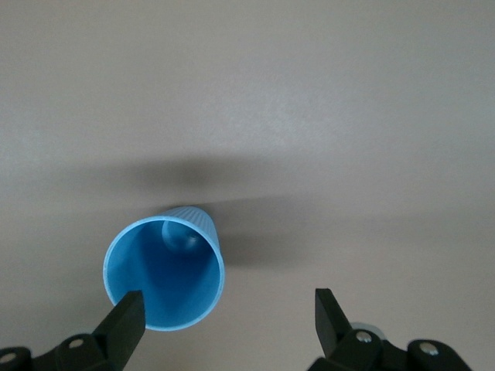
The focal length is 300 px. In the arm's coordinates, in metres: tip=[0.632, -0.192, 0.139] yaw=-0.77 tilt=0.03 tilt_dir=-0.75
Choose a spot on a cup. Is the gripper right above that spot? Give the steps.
Cup: pixel (165, 255)
Where the gripper would land: (234, 228)
Error right in the image ~ -0.068 m
Error up in the image ~ -0.022 m
Image right, in the arm's axes = (cos(yaw), sin(yaw)) = (cos(-0.77), sin(-0.77)) = (0.718, -0.696)
Image up, in the arm's axes = (-sin(yaw), cos(yaw)) = (0.696, 0.718)
Move = error right * image right + error up * image up = -0.068 * (0.718, -0.696) + (-0.022) * (0.696, 0.718) = (-0.064, 0.032) m
Goal = tip + move = (0.632, -0.192) + (-0.064, 0.032) = (0.568, -0.160) m
Length of the move = sqrt((-0.064)**2 + 0.032**2) = 0.072 m
Lined up (within 0.02 m)? 0.072 >= 0.02, so no
